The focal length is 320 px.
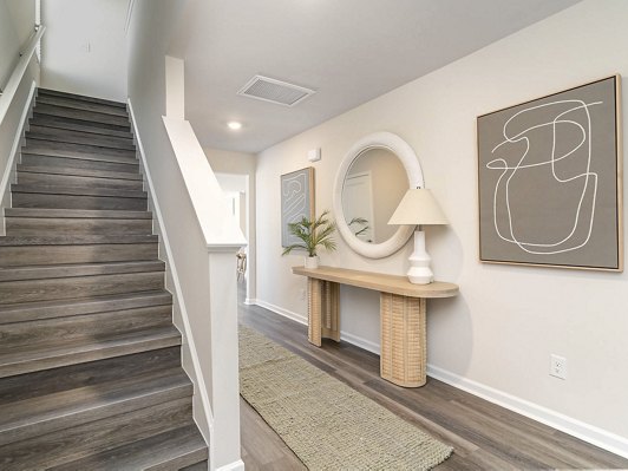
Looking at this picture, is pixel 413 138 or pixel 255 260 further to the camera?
pixel 255 260

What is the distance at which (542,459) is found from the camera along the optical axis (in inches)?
63.7

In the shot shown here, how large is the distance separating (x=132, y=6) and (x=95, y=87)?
1734 mm

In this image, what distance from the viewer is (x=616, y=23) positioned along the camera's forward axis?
164 centimetres

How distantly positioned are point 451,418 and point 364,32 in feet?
8.16

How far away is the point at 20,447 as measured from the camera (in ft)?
4.44

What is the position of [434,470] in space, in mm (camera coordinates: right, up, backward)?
(594, -1153, -1569)

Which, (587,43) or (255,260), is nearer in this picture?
(587,43)

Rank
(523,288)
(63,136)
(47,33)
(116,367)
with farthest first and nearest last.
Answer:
(47,33) > (63,136) > (523,288) > (116,367)

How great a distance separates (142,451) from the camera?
4.86ft

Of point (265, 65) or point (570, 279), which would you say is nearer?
point (570, 279)

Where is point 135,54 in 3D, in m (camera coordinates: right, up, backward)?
(-1.95, 1.97, -3.51)

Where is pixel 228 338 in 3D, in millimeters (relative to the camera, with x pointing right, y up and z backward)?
(-399, -479, -1498)

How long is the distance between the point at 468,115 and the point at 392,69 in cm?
68

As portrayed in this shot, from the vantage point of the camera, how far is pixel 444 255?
8.16 feet

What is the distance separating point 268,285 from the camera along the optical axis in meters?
4.80

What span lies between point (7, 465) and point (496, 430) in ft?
7.85

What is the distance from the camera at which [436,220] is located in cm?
234

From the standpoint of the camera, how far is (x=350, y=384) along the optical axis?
96.9 inches

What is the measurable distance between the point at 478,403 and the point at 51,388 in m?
2.51

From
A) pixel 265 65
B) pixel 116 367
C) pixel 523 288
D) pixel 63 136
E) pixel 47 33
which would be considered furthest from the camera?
pixel 47 33

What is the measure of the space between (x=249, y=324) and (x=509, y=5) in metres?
3.81

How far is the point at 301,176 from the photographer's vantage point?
4.02 m
